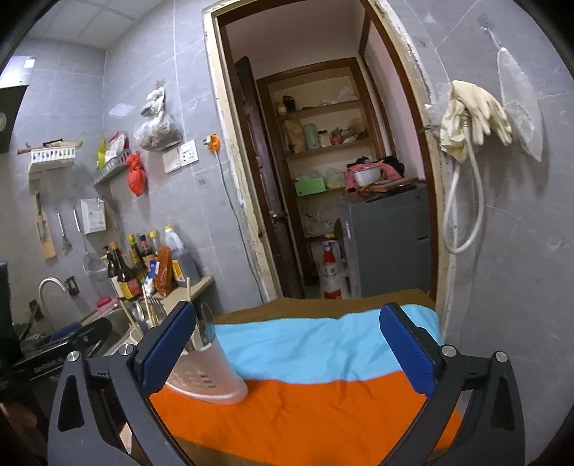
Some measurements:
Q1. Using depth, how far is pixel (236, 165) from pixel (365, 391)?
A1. About 75.5 cm.

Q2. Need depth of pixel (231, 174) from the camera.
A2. About 75.0 cm.

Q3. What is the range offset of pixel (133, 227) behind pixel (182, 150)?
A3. About 17.1 cm.

